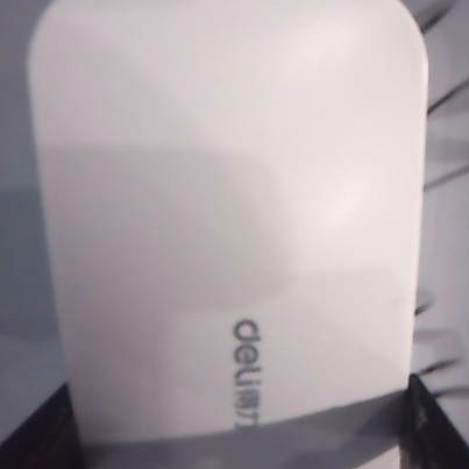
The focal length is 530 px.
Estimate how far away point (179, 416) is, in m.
0.094
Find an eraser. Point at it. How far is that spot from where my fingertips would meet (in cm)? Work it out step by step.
Where the fingertips would meet: pixel (245, 396), depth: about 9.6 cm
Eraser: pixel (232, 214), depth: about 8.7 cm
Ahead = object depth - fingertip depth = 8.7 - 9.6 = -0.9 cm
Right of the fingertips: about -0.2 cm
Down from the fingertips: about -3.3 cm
Total distance = sqrt(ahead^2 + right^2 + down^2) = sqrt((-0.9)^2 + (-0.2)^2 + (-3.3)^2) = 3.4 cm
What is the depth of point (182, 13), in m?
0.080
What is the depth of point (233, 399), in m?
0.095
